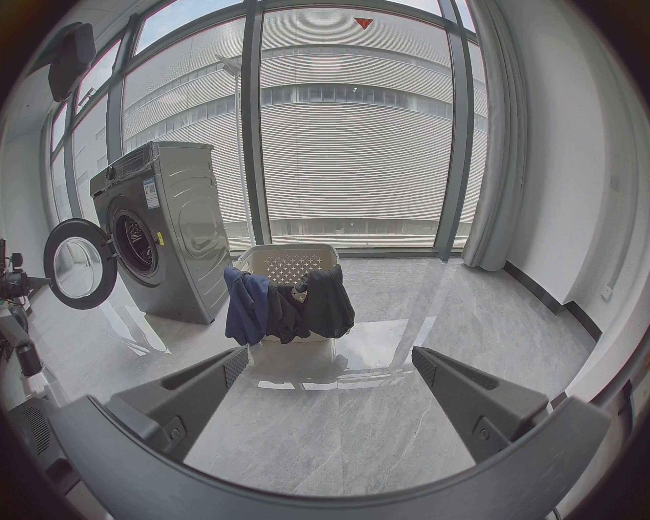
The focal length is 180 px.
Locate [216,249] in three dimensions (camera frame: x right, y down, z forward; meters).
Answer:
(-0.570, -0.055, 0.833)

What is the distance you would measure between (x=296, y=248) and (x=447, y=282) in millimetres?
1031

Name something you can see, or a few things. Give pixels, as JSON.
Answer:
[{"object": "pale curtain", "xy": [498, 169]}]

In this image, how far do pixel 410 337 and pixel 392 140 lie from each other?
123.5 centimetres

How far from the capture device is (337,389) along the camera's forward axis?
529mm

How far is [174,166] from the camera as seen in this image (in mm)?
490

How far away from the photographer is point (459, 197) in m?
1.075

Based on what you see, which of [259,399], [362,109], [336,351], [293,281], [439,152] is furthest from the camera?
[439,152]

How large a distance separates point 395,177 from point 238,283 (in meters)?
1.235

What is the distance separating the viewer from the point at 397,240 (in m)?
1.426

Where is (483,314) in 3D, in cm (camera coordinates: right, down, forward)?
(90.0, 31.3, 77.4)

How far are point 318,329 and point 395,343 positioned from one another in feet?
1.239

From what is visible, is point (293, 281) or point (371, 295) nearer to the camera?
point (293, 281)

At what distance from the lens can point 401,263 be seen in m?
1.313

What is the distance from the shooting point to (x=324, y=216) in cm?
131.4

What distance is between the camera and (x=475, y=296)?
91.4cm

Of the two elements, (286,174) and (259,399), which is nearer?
(259,399)

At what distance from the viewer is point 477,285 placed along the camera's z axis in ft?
3.313
